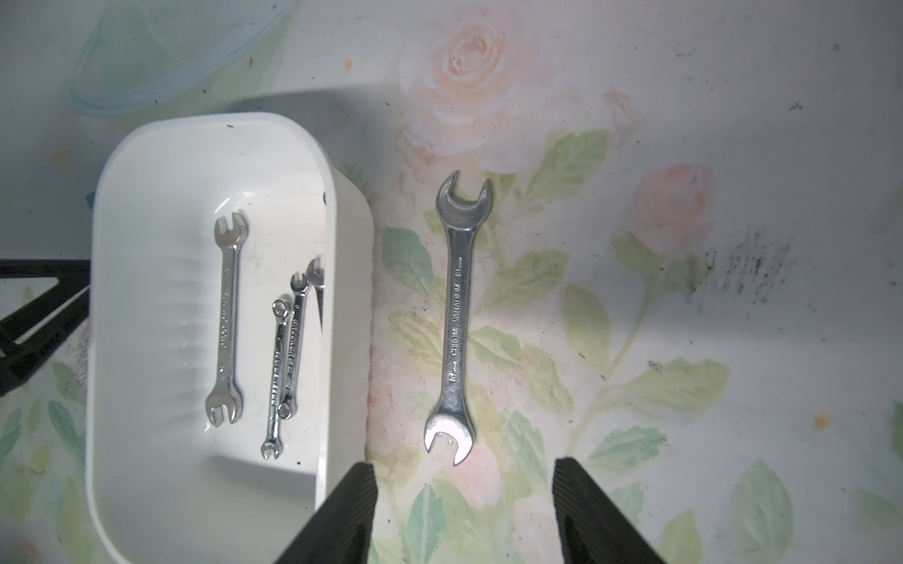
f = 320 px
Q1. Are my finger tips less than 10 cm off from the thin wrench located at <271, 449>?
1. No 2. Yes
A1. 1.

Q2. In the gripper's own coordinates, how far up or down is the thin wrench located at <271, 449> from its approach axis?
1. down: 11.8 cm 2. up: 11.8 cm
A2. 1.

